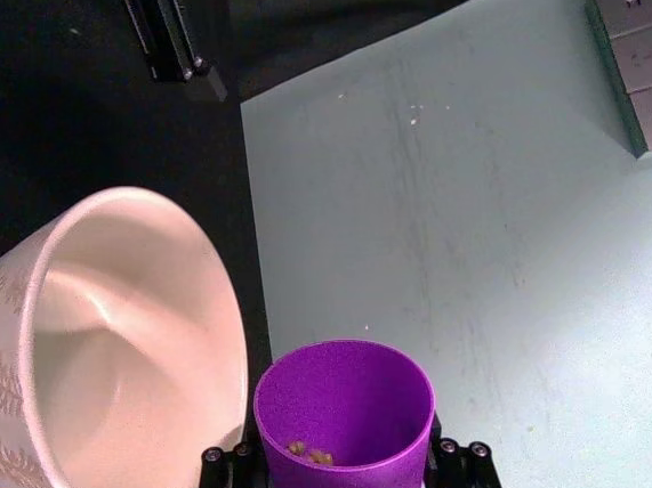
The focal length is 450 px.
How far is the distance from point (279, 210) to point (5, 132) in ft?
1.978

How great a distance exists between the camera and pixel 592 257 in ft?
2.172

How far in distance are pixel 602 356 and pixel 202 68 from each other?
661 mm

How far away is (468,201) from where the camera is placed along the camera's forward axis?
2.373 ft

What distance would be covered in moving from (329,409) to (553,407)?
0.600 meters

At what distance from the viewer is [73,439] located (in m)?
0.200

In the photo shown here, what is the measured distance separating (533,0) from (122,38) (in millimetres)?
697

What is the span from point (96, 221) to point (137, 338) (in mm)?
88

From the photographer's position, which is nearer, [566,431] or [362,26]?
[566,431]

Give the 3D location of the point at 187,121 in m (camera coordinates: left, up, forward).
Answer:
(0.123, 0.109, 0.397)

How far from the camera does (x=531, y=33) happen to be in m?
0.745

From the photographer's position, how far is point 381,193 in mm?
766

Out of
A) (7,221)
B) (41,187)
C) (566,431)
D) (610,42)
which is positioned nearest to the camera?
(7,221)

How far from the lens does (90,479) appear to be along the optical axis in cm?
19.1

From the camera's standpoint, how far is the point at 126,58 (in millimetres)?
329

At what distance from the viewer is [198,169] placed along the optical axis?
0.395 meters

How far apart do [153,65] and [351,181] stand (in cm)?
59.4

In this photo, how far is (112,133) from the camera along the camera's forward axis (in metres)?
0.297

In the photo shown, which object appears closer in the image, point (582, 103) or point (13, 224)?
point (13, 224)

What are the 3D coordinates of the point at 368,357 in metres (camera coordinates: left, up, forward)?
(-0.015, -0.040, 0.158)

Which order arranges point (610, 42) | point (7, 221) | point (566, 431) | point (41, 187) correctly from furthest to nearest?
point (610, 42) → point (566, 431) → point (41, 187) → point (7, 221)

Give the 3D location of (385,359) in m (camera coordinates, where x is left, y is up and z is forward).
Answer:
(-0.020, -0.040, 0.156)

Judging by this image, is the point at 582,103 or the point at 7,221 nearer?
the point at 7,221
